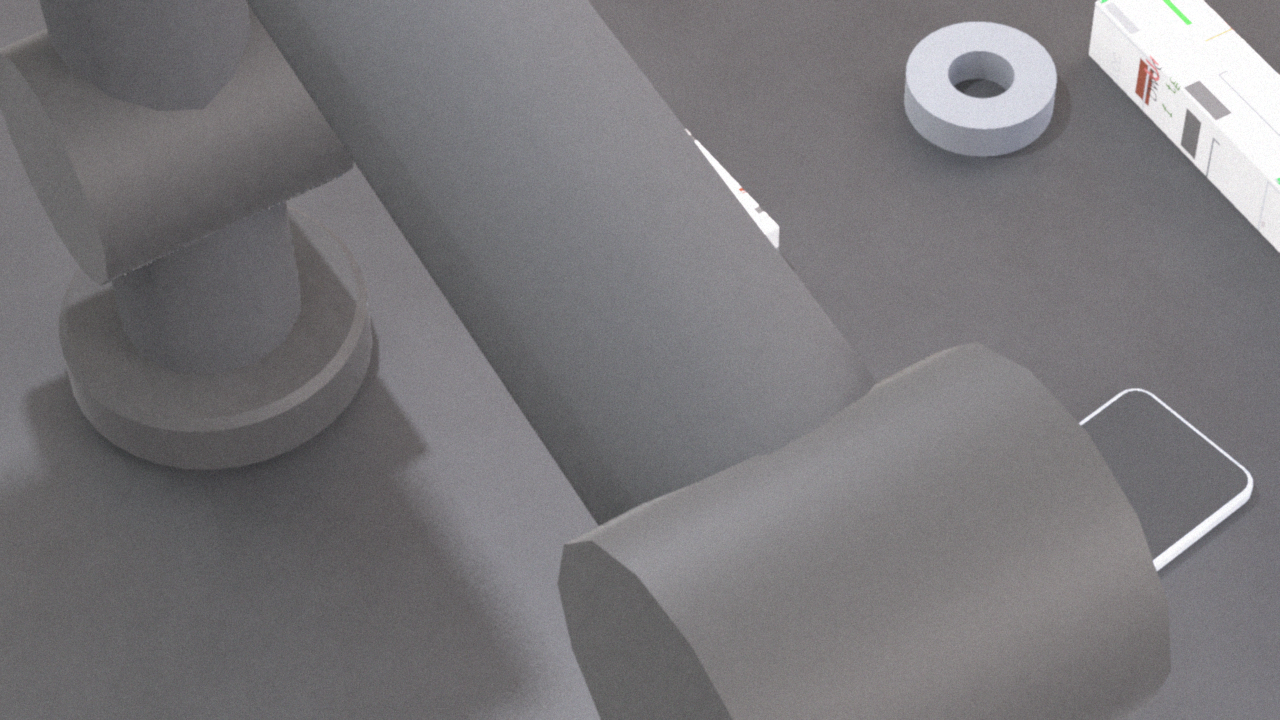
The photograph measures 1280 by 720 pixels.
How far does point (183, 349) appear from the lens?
1296 millimetres

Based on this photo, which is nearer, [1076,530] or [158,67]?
[1076,530]

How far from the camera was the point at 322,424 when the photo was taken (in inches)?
52.11

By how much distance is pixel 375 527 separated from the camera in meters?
1.30

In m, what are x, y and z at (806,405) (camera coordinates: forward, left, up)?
(0.739, -0.041, -0.011)

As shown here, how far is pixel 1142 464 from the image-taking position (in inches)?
51.15

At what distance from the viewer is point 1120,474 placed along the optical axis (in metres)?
1.30

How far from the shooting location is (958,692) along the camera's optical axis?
2.300 feet

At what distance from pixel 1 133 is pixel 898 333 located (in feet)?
1.47

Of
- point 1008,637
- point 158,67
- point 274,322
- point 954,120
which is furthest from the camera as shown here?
point 954,120

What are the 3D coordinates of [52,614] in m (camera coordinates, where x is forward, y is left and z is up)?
(1.271, 0.249, -0.108)

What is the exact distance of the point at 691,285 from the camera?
29.90 inches

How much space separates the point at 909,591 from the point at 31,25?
0.91m

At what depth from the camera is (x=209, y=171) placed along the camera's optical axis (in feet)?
3.94

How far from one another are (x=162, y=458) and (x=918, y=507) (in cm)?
66.5

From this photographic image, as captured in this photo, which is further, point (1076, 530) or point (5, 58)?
point (5, 58)

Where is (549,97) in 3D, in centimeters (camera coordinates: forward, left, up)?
(79.5, 2.4, 7.0)

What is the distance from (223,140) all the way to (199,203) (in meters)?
0.03

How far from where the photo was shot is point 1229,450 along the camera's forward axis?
1313 mm

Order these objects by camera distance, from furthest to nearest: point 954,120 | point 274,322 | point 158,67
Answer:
1. point 954,120
2. point 274,322
3. point 158,67
